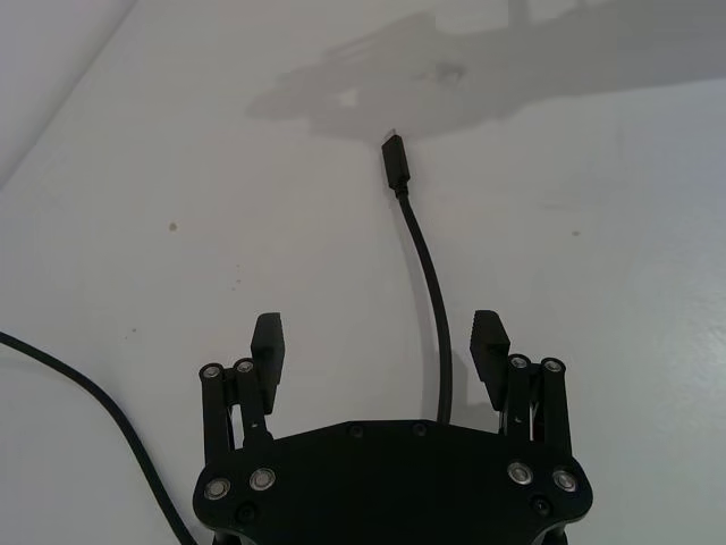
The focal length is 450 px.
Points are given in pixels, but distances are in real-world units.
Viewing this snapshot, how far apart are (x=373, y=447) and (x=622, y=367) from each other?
11.8 centimetres

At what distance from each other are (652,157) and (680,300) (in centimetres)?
7.7

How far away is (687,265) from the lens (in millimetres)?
188

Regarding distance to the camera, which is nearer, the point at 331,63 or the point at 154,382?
the point at 154,382

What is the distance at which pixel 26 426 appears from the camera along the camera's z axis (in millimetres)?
210

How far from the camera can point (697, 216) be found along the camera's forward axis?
0.198 meters

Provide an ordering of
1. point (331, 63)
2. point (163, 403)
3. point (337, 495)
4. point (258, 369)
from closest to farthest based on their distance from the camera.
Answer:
point (337, 495), point (258, 369), point (163, 403), point (331, 63)

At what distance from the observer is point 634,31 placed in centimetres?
25.8

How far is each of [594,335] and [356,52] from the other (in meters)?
0.229

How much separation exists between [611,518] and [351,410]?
10.0 centimetres

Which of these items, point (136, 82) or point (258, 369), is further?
point (136, 82)

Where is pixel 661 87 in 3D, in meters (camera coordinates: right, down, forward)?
(0.160, -0.099, 0.235)

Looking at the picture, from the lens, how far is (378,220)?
23.1cm

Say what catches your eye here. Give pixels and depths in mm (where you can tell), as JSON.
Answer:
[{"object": "black data cable", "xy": [425, 256]}, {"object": "white bench", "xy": [590, 228], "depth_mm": 202}]

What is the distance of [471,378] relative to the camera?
18.5 centimetres

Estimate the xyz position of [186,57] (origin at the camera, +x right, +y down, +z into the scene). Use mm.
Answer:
(-129, -160, 326)

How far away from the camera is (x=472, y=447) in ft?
0.352

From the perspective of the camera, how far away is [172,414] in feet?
0.661
